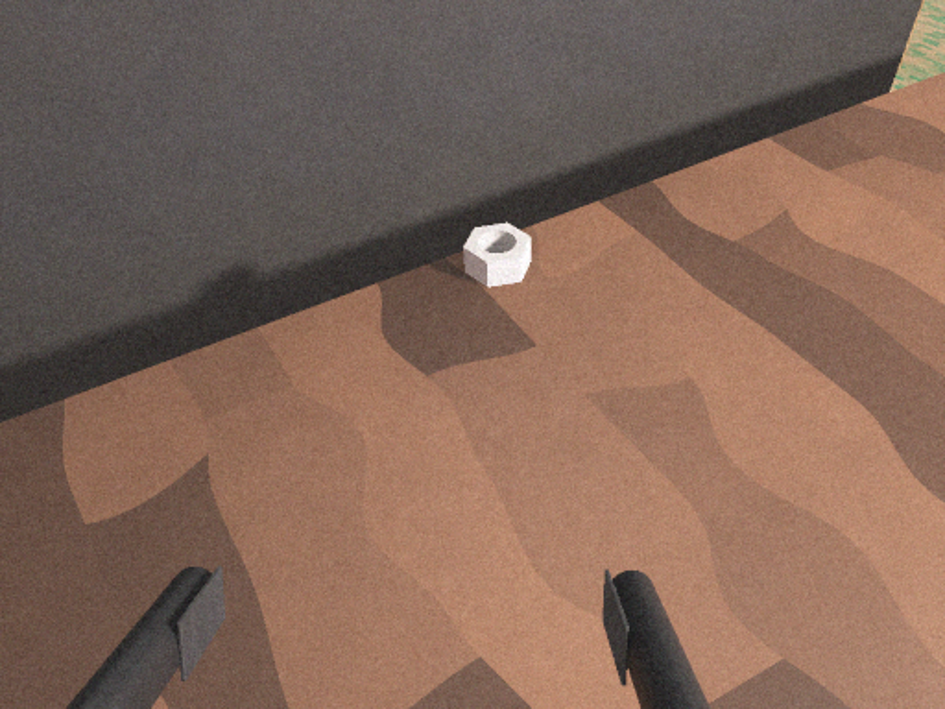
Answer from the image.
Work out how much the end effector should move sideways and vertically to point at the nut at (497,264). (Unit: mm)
right by 22 and up by 44
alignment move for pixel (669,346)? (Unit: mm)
right by 104 and up by 7
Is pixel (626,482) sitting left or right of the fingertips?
right
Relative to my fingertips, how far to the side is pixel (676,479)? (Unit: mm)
right by 93
